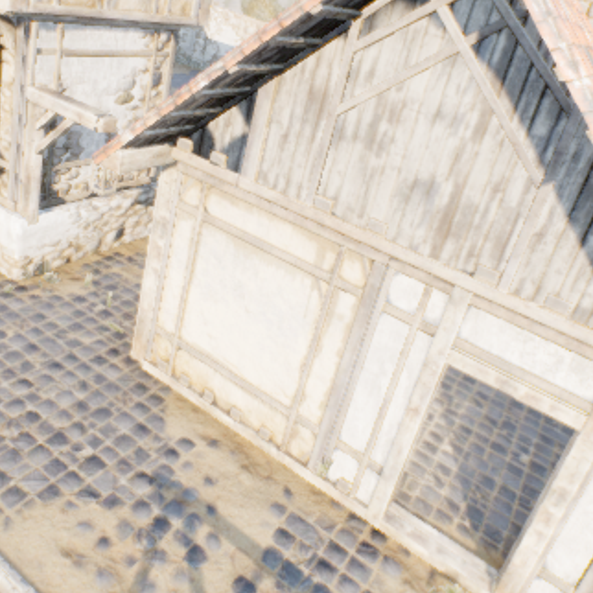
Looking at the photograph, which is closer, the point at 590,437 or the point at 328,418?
the point at 590,437

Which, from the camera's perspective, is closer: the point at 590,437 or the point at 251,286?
the point at 590,437

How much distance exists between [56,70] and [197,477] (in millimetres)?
5837

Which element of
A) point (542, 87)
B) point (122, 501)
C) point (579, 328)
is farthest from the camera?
point (122, 501)

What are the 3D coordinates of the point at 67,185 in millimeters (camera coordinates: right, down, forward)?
(-3747, -1847, 9227)

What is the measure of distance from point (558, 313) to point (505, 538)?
132 inches

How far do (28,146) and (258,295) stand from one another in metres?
4.26

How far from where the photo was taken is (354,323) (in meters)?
6.13

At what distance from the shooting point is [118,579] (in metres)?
5.58

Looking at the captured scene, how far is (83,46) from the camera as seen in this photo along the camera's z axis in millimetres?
8176

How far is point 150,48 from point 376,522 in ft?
25.5

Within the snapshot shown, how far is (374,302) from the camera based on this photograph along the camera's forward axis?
5955 millimetres

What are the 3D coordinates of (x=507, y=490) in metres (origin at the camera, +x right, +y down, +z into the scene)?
(2.57, 2.31, 7.86)

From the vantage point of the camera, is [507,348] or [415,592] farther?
[415,592]

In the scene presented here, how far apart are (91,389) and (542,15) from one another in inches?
249

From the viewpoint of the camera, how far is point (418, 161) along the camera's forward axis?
515 centimetres

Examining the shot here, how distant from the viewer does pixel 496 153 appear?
4.79m

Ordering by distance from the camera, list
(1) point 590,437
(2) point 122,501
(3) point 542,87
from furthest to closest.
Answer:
(2) point 122,501 → (1) point 590,437 → (3) point 542,87

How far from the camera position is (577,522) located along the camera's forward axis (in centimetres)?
571

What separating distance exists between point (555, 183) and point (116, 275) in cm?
721

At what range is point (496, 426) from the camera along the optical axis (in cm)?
892

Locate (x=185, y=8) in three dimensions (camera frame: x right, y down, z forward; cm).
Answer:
(-190, -491, 929)

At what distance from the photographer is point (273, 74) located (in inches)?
216
